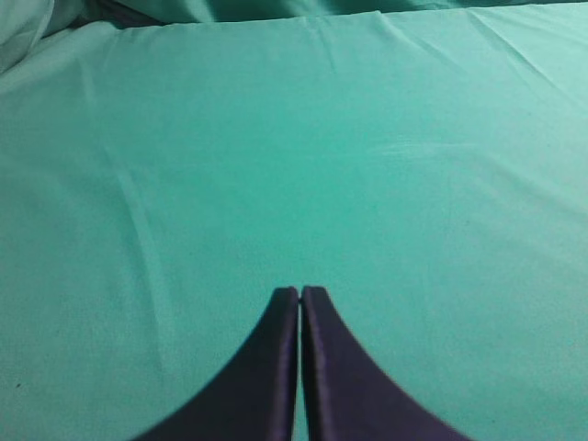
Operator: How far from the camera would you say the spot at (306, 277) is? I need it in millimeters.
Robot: 294
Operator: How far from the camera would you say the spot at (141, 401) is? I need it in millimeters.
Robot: 242
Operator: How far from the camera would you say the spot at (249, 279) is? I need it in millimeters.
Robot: 294
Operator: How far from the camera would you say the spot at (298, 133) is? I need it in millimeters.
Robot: 410
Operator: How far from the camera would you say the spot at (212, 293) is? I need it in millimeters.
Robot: 288
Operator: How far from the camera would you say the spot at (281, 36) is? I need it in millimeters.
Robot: 551
